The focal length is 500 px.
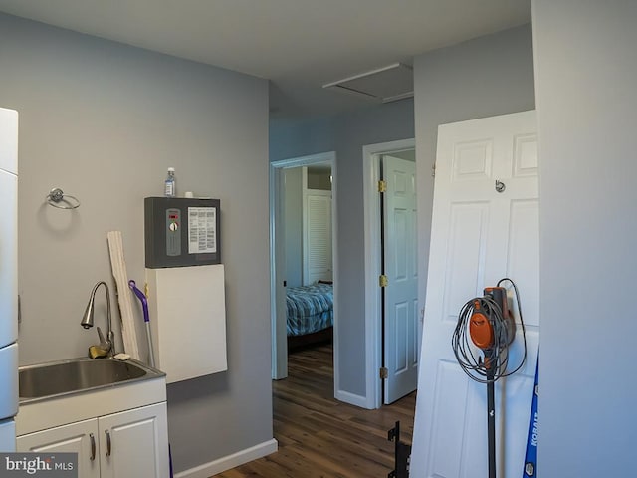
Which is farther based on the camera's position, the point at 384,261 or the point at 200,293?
the point at 384,261

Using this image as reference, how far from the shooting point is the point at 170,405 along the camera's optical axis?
9.58ft

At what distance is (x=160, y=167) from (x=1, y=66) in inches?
35.1

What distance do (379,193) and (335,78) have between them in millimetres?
1209

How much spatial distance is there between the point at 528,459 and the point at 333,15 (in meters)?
2.22

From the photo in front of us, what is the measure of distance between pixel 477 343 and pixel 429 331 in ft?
1.53

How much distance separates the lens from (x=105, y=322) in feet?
8.68

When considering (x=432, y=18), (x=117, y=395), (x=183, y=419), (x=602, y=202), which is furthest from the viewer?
(x=183, y=419)

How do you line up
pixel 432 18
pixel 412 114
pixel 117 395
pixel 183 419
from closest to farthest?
pixel 117 395, pixel 432 18, pixel 183 419, pixel 412 114

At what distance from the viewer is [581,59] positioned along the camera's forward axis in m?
1.66

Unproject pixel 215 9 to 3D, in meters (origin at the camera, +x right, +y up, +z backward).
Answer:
(-0.48, 1.08, -2.33)

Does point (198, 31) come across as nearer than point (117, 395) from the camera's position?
No

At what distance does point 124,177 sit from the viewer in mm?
2750

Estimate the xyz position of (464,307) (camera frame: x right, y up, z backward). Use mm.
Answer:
(682, -319, -2326)

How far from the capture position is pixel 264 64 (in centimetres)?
309

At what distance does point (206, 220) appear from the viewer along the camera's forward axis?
9.55ft

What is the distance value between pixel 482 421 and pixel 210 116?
7.60 ft

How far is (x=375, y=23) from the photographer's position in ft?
8.32

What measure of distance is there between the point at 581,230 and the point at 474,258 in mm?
860

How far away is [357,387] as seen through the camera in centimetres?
440

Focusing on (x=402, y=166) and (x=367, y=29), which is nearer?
(x=367, y=29)

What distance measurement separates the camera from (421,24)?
2570 mm

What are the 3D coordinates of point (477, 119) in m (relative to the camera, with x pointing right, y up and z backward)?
(0.84, 0.63, -2.63)
